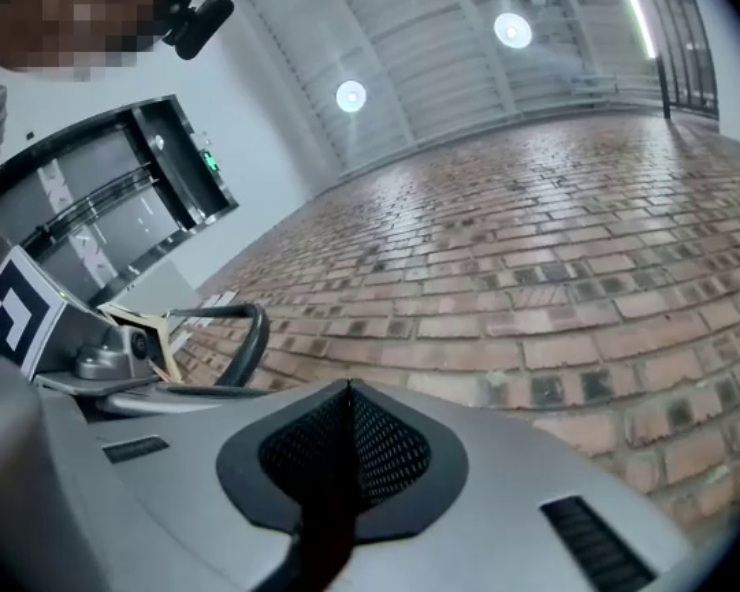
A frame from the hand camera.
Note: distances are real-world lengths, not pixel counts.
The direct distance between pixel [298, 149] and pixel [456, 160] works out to three hundred forty-eight centimetres.
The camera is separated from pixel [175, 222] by one hundred eighty-three centimetres.
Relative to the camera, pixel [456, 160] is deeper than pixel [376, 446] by one hundred thirty-four centimetres.
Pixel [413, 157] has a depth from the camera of two hundred fifty-two centimetres.
